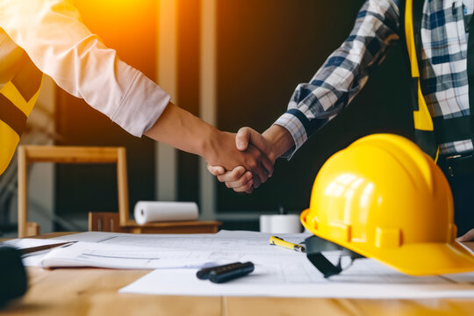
Which is more close to camera, the yellow hard hat in background at (387, 206) or point (458, 183)?
Should be the yellow hard hat in background at (387, 206).
Give an estimate of the distance between the pen at (286, 244) and the yellow hard hat in background at (387, 206). Use metres.
Around 0.30m.
Which of point (426, 93) and the pen at (286, 244) is at the front, depth-wise?
That would be the pen at (286, 244).
How far from the camera would you say point (68, 25) is in metres?
Point (68, 25) sits about 1.32m away.
Please tell me the depth of point (433, 99) as seen from the camera. Use metres.
1.55m.
how far is point (426, 93) from point (433, 99) in real life
Use metres.
Best guess: 0.03m.
